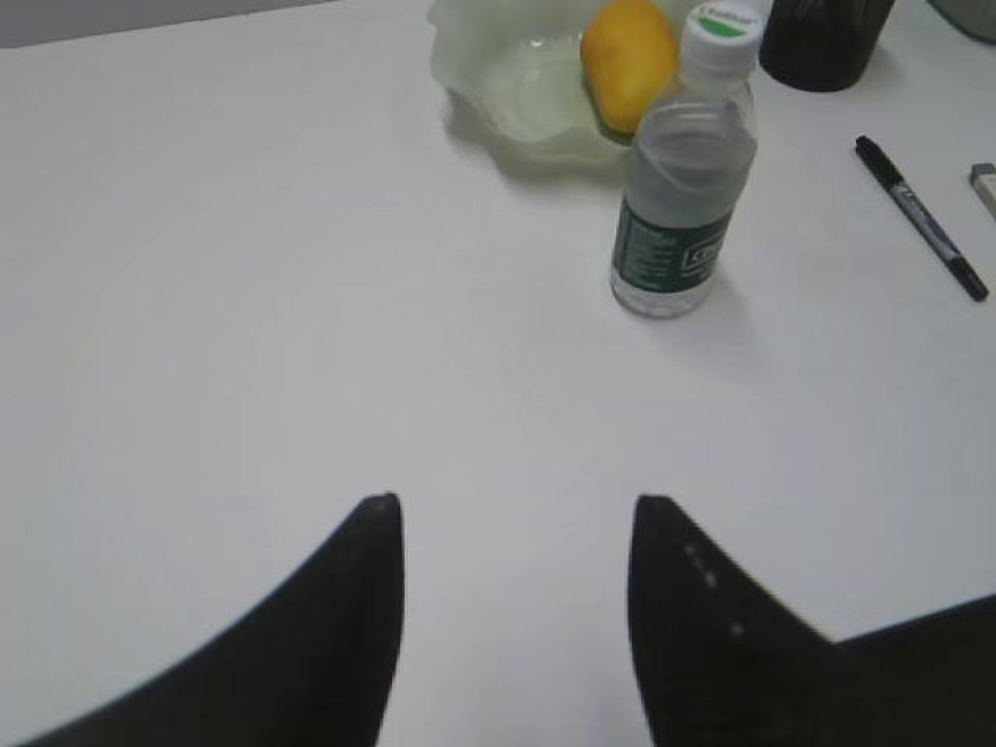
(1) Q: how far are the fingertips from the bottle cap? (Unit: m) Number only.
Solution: 0.262
